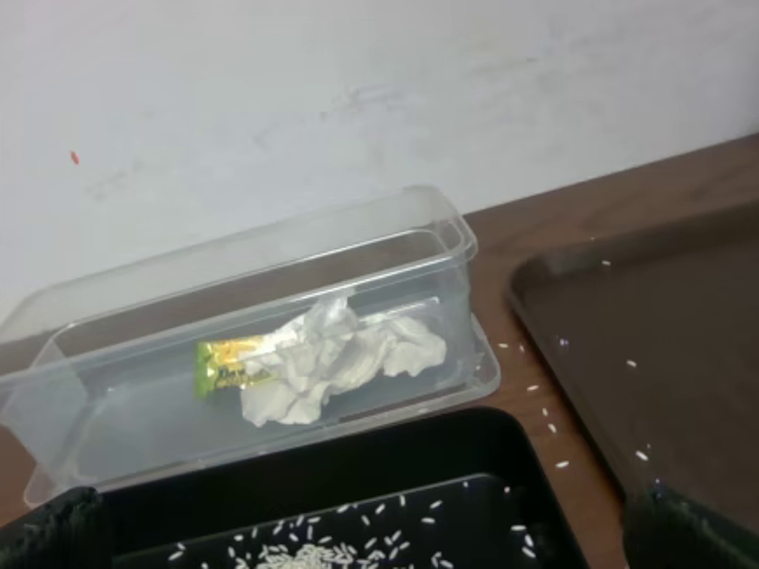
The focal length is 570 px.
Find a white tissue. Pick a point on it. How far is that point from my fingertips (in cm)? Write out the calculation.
Where the fingertips would meet: at (358, 515), depth ≈ 9.5 cm
White tissue: at (330, 349), depth ≈ 35.4 cm
Forward = object depth - fingertip depth = 35.4 - 9.5 = 25.9 cm
Right of the fingertips ≈ -2.0 cm
Down from the fingertips ≈ -1.2 cm
Distance = sqrt(forward^2 + right^2 + down^2) = sqrt(25.9^2 + (-2.0)^2 + (-1.2)^2) = 26.0 cm
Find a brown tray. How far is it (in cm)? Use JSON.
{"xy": [749, 299], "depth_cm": 38.0}
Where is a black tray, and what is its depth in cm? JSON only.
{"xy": [458, 459], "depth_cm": 30.7}
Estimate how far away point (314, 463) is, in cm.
30.5
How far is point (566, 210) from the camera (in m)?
0.569
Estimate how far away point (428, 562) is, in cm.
27.0
